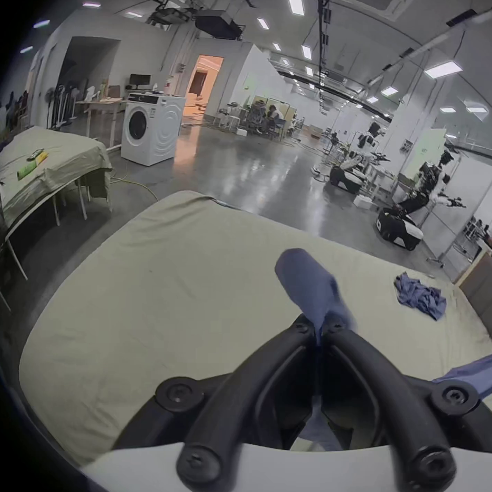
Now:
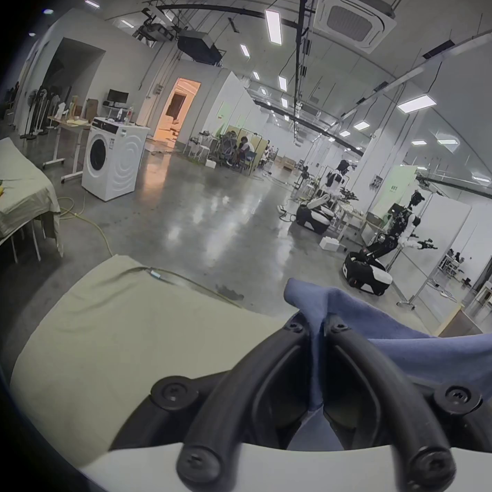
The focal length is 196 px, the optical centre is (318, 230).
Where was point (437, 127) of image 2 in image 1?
[465, 94]
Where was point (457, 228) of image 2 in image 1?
[485, 189]
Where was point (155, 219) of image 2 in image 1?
[199, 178]
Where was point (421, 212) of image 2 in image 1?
[451, 171]
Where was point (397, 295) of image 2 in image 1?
[427, 252]
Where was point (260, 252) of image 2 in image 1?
[300, 205]
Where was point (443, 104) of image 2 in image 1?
[470, 71]
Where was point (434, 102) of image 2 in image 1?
[460, 69]
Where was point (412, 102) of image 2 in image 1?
[439, 68]
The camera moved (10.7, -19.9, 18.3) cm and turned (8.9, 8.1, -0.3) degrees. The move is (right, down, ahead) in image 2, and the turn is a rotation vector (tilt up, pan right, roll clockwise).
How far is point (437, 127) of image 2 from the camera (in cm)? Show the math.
Match in image 1: (465, 94)
Lens distortion: too large to triangulate
Depth ≈ 600.9 cm
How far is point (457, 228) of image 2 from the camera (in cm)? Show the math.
Match in image 1: (485, 189)
Lens distortion: too large to triangulate
Depth ≈ 233.5 cm
